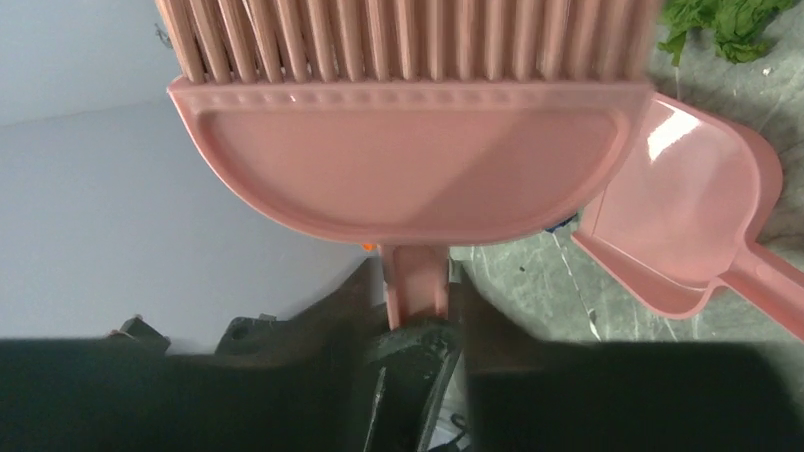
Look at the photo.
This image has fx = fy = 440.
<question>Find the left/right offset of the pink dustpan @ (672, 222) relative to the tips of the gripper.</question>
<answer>17.3cm right</answer>
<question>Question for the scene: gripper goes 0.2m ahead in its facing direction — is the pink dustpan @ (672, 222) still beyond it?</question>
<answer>no</answer>
